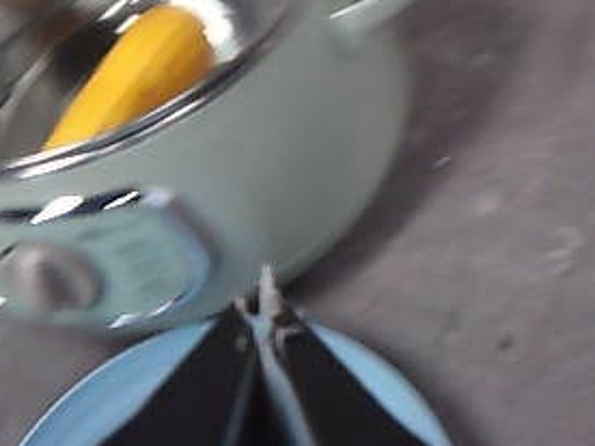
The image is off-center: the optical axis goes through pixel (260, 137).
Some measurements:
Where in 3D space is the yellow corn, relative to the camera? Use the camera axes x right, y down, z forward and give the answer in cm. (-4.8, -3.7, 46.4)
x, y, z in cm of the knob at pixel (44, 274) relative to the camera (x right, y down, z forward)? (-8.5, 5.4, 38.1)
